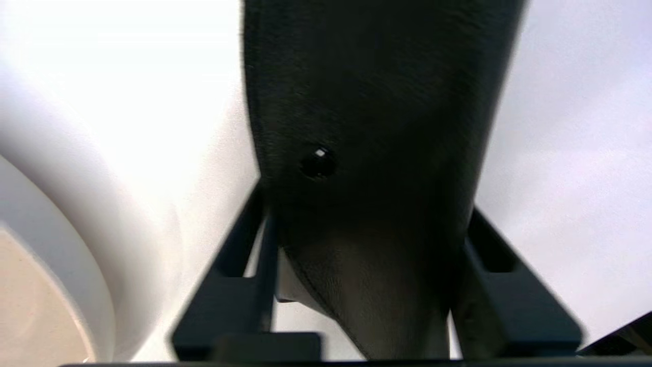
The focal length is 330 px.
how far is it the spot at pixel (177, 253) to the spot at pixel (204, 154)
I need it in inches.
Estimated: 2.0 in.
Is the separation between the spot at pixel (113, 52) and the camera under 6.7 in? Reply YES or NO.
YES
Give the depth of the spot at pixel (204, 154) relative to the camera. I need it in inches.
The camera is 4.7 in from the spot at pixel (204, 154).
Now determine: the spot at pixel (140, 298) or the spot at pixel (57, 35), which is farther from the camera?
The spot at pixel (140, 298) is more distant.
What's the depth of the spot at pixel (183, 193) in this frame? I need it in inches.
5.1 in or so.
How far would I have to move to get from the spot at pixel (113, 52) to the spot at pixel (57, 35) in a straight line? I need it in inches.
roughly 0.6 in
